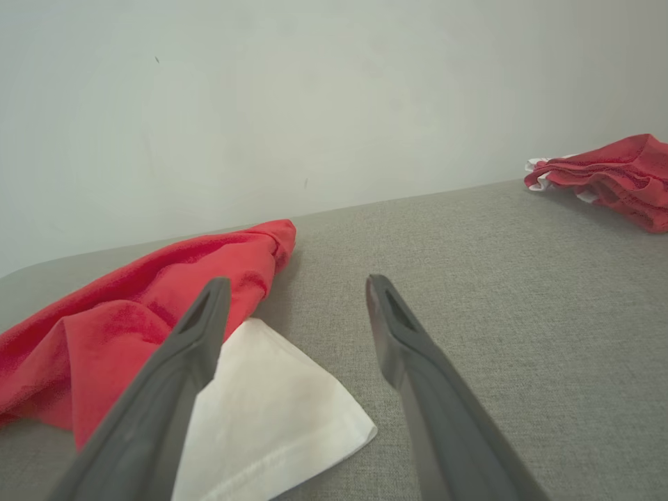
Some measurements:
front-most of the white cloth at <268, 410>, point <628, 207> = The white cloth at <268, 410>.
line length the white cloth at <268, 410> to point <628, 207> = 321 mm.
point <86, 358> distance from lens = 194 mm.
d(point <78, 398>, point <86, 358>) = 25 mm.
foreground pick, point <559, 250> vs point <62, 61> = Point <559, 250>.
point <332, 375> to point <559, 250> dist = 206 mm.
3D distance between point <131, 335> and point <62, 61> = 598 mm.
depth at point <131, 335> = 219 mm.
